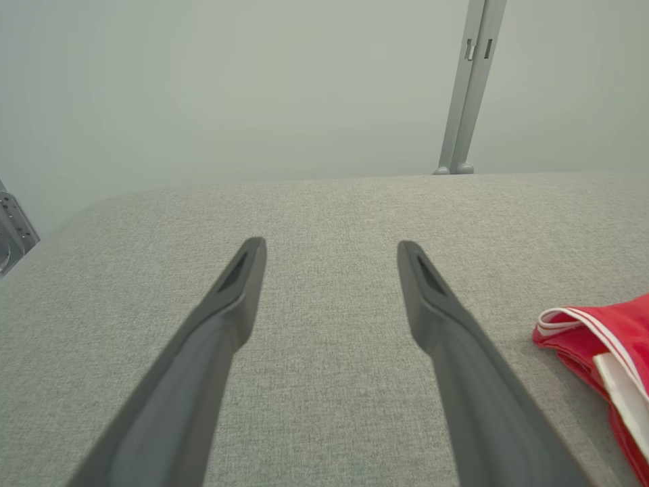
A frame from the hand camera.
The depth of the spot at pixel column 599, row 158 is 29 inches.
In camera coordinates, the spot at pixel column 373, row 409 has a depth of 8 inches.
Looking at the spot at pixel column 460, row 197 and the spot at pixel column 515, row 59, the one further back is the spot at pixel column 515, row 59.
Comparing the spot at pixel column 481, row 204 and the spot at pixel column 155, row 123, the more distant object is the spot at pixel column 155, row 123.
The distance separating the spot at pixel column 599, row 158 and the spot at pixel column 155, row 123 is roughly 38 inches.
In camera coordinates, the spot at pixel column 244, row 153 has a depth of 26 inches.
